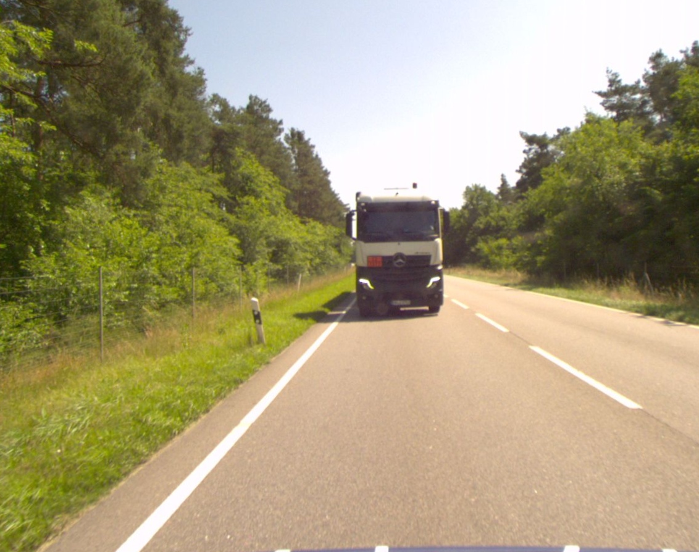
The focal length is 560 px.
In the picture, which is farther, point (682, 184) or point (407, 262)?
point (682, 184)

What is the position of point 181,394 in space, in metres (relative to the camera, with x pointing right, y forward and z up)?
(-2.12, 7.36, -1.51)

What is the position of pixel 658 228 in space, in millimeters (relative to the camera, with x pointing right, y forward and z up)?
(13961, 24469, 2139)

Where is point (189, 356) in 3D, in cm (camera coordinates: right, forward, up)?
(-290, 1050, -147)

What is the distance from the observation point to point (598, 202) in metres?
28.8

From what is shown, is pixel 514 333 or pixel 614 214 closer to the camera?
pixel 514 333

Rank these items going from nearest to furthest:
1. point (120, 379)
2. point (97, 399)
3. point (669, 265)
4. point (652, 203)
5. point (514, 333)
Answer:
point (97, 399) < point (120, 379) < point (514, 333) < point (669, 265) < point (652, 203)

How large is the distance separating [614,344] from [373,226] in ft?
26.5

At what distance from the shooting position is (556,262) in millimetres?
36857

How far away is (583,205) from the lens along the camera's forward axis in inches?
1145

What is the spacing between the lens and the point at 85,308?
14730 mm

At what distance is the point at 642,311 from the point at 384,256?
24.2 feet

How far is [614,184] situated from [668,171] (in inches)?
107

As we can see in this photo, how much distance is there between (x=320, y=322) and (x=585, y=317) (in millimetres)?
7222

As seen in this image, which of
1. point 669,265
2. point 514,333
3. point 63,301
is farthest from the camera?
point 669,265

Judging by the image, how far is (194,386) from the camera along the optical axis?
24.7 ft

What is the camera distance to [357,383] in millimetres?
7777

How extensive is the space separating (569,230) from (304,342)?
988 inches

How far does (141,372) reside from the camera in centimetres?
910

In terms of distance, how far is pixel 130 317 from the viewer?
15.7 m

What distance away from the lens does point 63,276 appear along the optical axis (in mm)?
15575

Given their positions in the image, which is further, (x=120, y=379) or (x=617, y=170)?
(x=617, y=170)

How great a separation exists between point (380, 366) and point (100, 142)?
38.3ft
